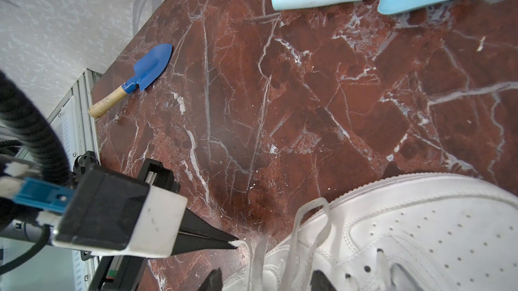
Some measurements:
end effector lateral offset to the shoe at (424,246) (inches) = 3.9 right
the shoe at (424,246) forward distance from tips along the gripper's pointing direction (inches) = 0.9
